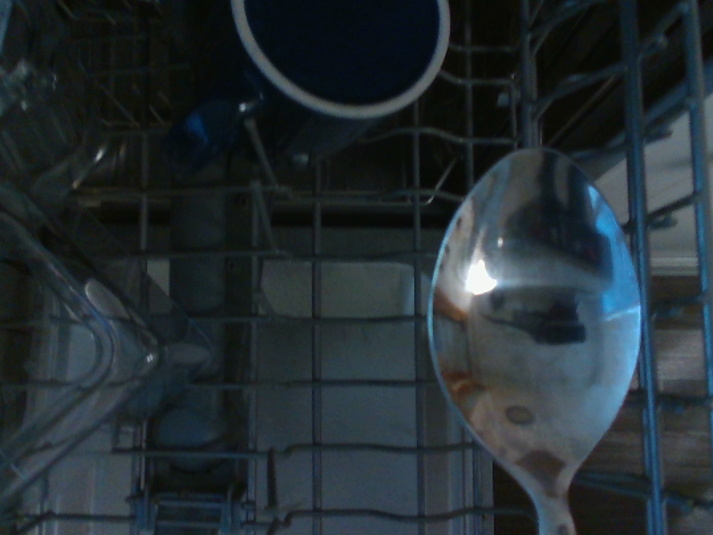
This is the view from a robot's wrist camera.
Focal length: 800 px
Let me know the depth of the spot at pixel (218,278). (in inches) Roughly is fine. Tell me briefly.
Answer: Seen from the camera, the spot at pixel (218,278) lies at a depth of 15in.
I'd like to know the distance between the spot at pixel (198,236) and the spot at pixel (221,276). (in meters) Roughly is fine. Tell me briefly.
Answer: As the crow flies, the spot at pixel (198,236) to the spot at pixel (221,276) is 0.02m.
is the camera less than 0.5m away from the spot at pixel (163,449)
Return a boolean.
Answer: true
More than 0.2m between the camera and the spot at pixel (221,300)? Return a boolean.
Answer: true
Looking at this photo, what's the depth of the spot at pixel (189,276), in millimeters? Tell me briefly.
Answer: From where the picture was taken, the spot at pixel (189,276) is about 385mm away.
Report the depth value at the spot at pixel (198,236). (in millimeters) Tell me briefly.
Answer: The spot at pixel (198,236) has a depth from the camera of 384mm.
